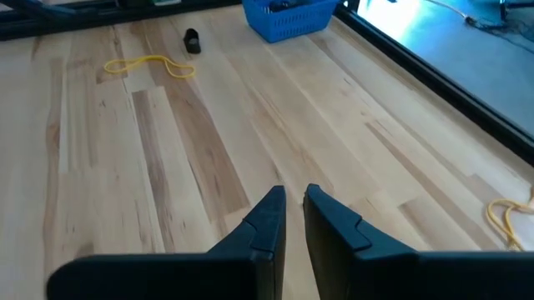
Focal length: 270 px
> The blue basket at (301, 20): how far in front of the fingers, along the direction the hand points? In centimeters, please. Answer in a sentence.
For the fingertips to be even with the blue basket, the arm must advance 41.8 cm.
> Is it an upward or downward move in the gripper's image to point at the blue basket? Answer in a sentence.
To aim directly at the blue basket, the end effector must shift, in its own camera frame, up.
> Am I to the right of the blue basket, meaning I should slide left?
No.
